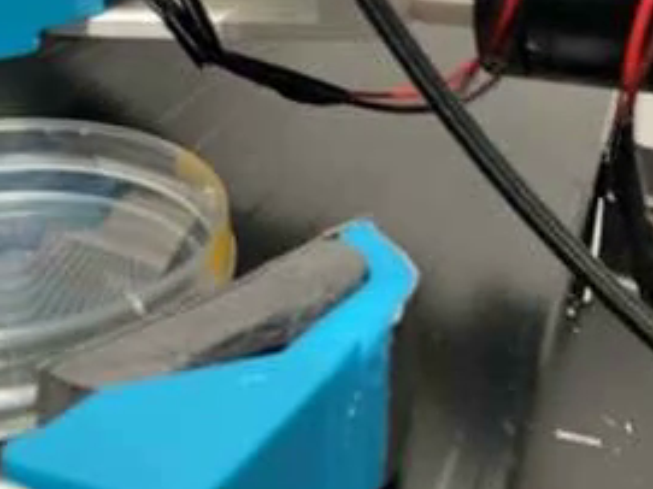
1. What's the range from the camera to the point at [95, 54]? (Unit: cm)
36.1 cm
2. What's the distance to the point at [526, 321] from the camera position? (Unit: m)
0.218 m
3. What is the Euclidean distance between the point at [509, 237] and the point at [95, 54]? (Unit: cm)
17.4 cm
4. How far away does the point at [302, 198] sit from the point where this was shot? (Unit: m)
0.265 m
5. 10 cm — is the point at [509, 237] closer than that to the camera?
no
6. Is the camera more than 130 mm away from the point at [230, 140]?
yes
